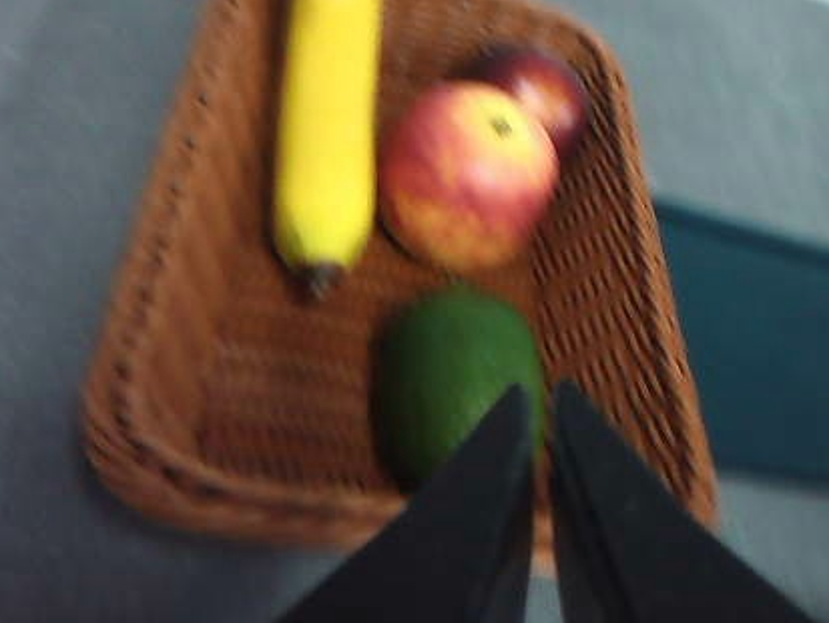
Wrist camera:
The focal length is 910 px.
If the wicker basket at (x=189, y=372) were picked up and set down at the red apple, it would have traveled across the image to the right.
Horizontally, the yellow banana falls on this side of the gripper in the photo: left
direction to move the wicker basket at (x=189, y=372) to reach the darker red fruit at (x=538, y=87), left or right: right
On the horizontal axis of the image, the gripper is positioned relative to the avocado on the right.
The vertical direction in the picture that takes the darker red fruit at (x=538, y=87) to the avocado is down.
